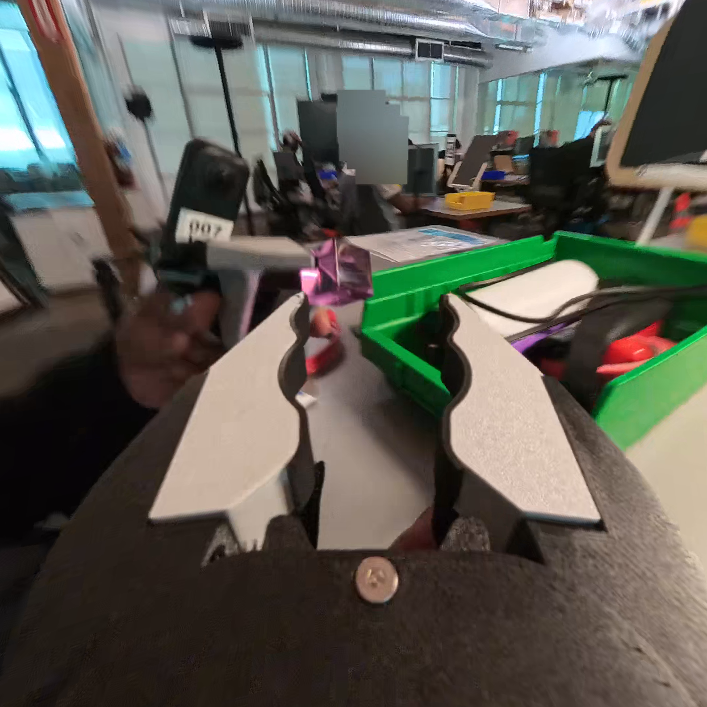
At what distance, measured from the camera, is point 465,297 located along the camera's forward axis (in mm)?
318

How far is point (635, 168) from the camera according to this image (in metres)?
0.499

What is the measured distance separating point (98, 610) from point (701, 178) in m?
0.673

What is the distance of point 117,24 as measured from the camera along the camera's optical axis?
466.1 cm

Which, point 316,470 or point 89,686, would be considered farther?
point 316,470

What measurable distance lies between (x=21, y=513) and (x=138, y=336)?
0.179 metres

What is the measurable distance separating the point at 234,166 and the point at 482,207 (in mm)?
2714

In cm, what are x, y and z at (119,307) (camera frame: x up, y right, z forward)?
(7.7, -36.4, 58.6)

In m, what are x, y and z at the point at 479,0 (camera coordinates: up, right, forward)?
(4.768, 1.702, 4.429)

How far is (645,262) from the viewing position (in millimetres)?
348

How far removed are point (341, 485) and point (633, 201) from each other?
6.113m

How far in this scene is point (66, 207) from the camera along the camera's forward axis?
3.224 m

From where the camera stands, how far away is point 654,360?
169mm

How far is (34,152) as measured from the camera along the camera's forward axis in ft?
13.417

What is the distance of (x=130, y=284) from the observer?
2.589 meters

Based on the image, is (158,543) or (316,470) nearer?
(158,543)

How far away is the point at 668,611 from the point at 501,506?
2.5cm

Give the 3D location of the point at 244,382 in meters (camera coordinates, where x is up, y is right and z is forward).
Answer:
(-0.007, -0.027, 0.093)

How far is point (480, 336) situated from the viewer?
4.21 inches
